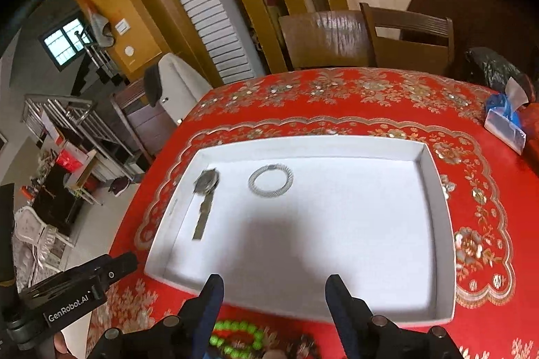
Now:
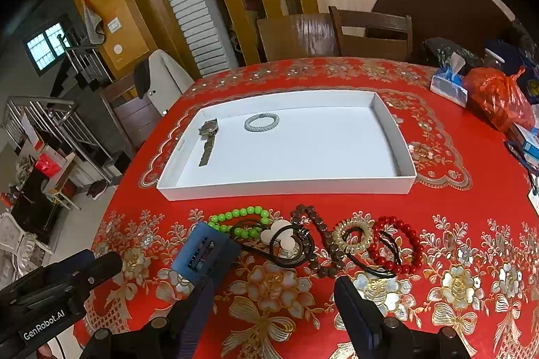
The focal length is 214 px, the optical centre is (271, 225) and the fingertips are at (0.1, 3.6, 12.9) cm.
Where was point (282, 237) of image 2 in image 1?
out of view
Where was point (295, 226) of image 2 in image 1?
out of view
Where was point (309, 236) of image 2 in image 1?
out of view
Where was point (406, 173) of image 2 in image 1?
[442, 299]
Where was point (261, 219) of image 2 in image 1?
[254, 342]
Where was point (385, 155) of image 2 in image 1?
[424, 254]
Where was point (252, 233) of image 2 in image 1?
[243, 356]
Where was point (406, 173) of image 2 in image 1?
[443, 299]
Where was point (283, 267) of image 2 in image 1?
out of view
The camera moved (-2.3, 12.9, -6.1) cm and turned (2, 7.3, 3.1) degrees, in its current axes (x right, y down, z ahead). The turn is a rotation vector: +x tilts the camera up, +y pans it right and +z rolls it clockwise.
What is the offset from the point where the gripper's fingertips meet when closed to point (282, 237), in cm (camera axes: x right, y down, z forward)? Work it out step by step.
Same point in image 1: out of view, so can't triangulate
Depth ≈ 22.2 cm
Right of the camera = (x - centre x) · depth / focal length = (282 - 271) · 22.2 / 214 = 1.1 cm
Down from the camera = (y - centre y) · depth / focal length = (237 - 225) · 22.2 / 214 = 1.2 cm
Offset = (right, down, depth) - fingertips = (1.1, 1.2, 22.2) - (0.1, 3.6, 12.9) = (1.0, -2.4, 9.3) cm
Is that point where the fingertips would close? no
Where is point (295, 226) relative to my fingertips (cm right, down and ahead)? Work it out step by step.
Same point in image 1: out of view, so can't triangulate
Depth ≈ 22.3 cm
Right of the camera = (x - centre x) · depth / focal length = (295 - 271) · 22.3 / 214 = 2.5 cm
Down from the camera = (y - centre y) · depth / focal length = (226 - 225) · 22.3 / 214 = 0.1 cm
Offset = (right, down, depth) - fingertips = (2.5, 0.1, 22.3) - (0.1, 3.6, 12.9) = (2.4, -3.5, 9.4) cm
Is that point where the fingertips would close? no
